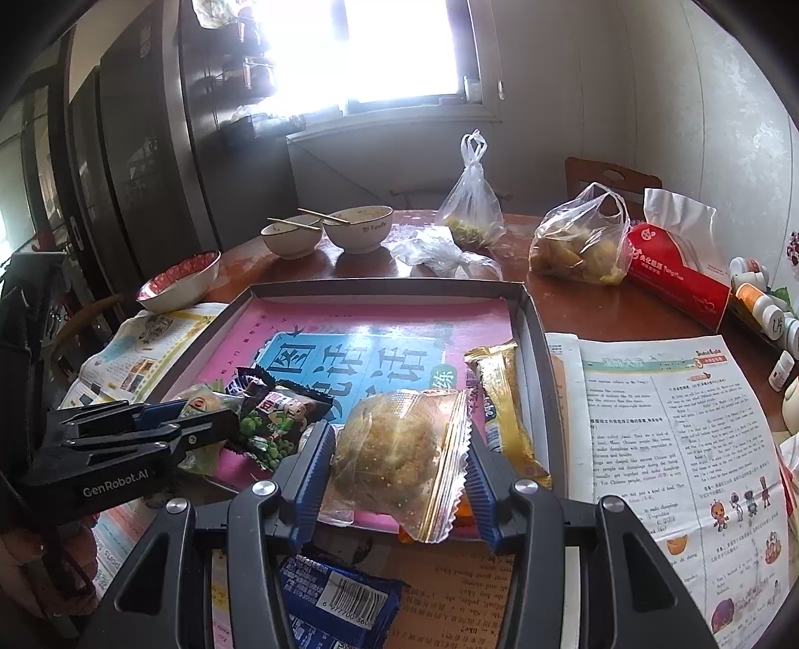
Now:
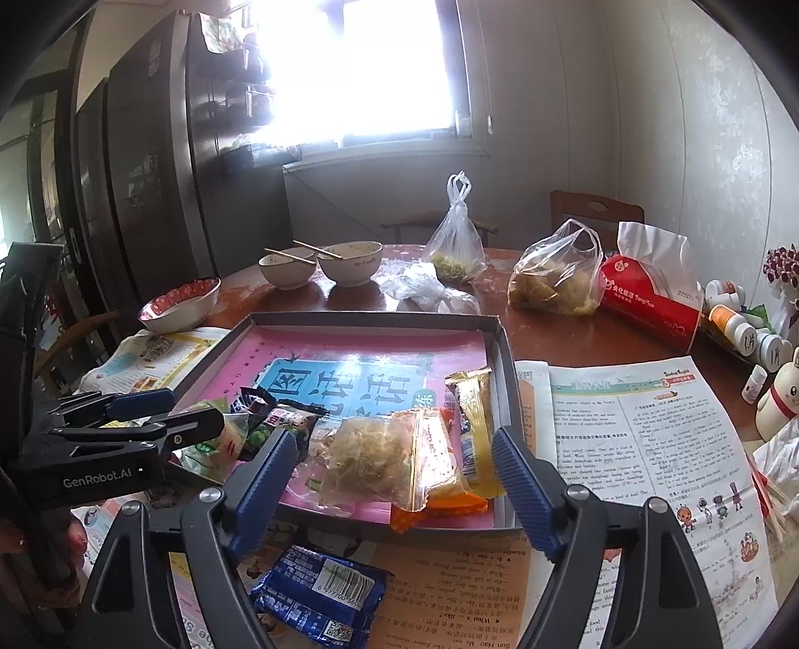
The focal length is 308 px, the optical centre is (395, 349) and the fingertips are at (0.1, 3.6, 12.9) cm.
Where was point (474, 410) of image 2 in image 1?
[499, 392]
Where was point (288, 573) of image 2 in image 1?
[288, 586]
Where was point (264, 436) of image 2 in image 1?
[255, 423]
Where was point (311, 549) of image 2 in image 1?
[314, 559]
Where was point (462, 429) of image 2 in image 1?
[487, 415]
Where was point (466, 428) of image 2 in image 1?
[491, 414]
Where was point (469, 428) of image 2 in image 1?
[495, 414]
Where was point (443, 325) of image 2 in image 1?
[462, 292]
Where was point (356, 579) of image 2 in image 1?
[367, 595]
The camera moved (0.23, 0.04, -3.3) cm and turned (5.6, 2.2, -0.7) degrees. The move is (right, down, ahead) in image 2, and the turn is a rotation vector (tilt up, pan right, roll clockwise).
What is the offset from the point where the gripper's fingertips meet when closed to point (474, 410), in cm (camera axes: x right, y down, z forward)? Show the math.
Same point in image 1: (499, 392)
Lens distortion: too large to triangulate
Estimated depth: about 20.4 cm
Right of the camera: about 5.4 cm
Down from the camera: about 4.2 cm
Offset = (right, down, depth) - fingertips = (5.4, 4.2, 20.4) - (0.1, 3.6, 12.9) = (5.3, 0.6, 7.5) cm
Would the fingertips close on that exact spot? no
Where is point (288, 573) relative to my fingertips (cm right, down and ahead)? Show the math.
Same point in image 1: (288, 586)
Lens distortion: too large to triangulate
Estimated depth: about 12.8 cm
Right of the camera: about -5.9 cm
Down from the camera: about 12.3 cm
Offset = (right, down, depth) - fingertips = (-5.9, 12.3, 12.8) - (0.1, 3.6, 12.9) = (-6.0, 8.7, -0.1) cm
Would the fingertips close on that exact spot? no
